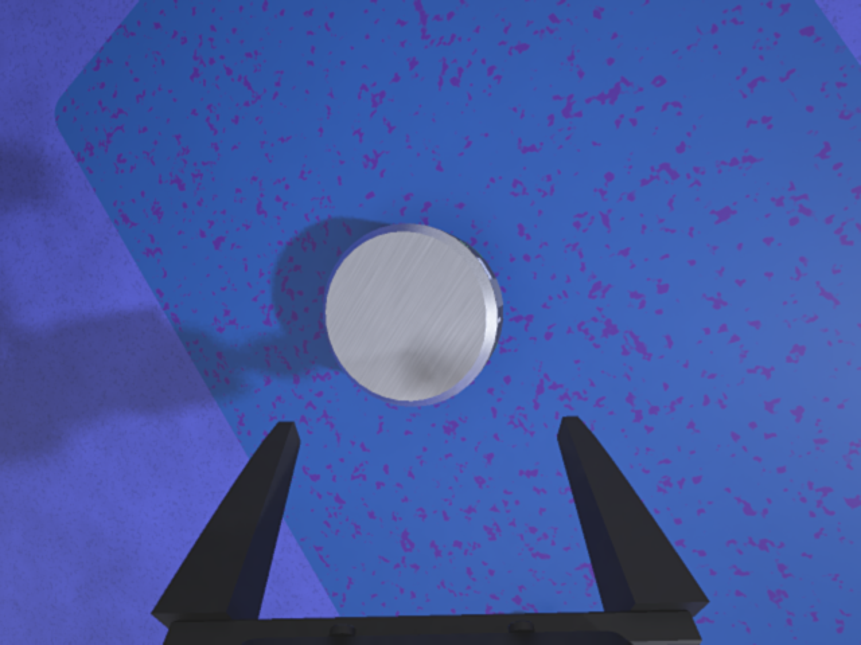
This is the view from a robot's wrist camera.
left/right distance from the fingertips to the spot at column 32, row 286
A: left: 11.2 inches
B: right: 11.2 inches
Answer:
A
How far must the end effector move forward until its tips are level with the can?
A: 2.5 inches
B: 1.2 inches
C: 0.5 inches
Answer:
A
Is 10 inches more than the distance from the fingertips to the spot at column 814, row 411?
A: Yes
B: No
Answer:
A
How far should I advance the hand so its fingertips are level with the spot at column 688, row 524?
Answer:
0.4 inches
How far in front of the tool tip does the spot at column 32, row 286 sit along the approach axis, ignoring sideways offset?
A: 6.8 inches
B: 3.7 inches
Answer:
A
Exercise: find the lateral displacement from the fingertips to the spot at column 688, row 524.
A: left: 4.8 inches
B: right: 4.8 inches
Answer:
B
